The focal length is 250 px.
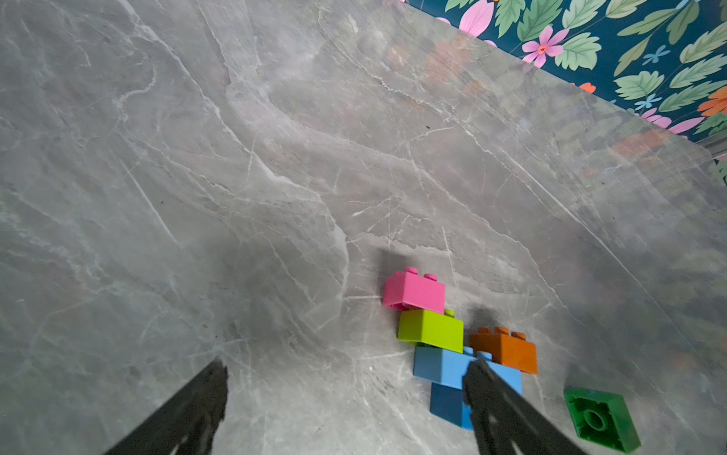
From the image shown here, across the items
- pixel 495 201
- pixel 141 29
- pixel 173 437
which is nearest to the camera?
pixel 173 437

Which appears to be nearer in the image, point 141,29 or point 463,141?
point 141,29

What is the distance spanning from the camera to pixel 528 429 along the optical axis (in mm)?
70

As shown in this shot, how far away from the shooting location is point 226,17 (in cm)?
23.3

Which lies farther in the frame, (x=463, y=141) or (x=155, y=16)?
(x=463, y=141)

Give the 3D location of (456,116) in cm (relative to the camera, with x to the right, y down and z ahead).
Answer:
(12.0, -12.0, 29.1)

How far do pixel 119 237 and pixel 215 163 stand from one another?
0.071 metres

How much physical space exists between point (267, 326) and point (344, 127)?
169mm

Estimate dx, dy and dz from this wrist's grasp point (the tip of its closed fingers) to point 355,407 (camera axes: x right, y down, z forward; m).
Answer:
(0.003, 0.057, 0.068)

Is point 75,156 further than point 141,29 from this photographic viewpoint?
No

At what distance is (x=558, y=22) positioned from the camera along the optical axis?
360 millimetres

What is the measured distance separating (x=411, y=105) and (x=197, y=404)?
0.283m

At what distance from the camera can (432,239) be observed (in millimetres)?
224

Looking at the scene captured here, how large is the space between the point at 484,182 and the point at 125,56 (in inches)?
13.00

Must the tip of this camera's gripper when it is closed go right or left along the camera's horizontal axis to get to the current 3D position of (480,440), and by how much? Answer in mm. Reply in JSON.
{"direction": "right", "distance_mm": 43}

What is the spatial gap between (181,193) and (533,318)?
0.998 feet

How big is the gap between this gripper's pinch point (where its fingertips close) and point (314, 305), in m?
0.084

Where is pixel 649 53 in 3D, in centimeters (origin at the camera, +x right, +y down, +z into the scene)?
(45.3, -24.9, 38.6)

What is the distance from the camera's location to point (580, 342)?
239mm

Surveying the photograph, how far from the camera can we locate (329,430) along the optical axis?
15.4cm

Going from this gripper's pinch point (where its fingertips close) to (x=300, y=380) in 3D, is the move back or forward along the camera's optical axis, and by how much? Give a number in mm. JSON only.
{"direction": "forward", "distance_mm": 63}

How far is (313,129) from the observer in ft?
0.731

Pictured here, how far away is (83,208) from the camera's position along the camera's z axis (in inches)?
5.97

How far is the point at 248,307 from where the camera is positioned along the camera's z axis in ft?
0.532

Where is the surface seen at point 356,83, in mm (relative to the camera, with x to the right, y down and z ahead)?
(5, -137, 257)

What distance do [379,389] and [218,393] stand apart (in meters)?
0.117

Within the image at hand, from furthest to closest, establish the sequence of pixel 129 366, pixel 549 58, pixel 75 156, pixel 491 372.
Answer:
pixel 549 58
pixel 75 156
pixel 129 366
pixel 491 372
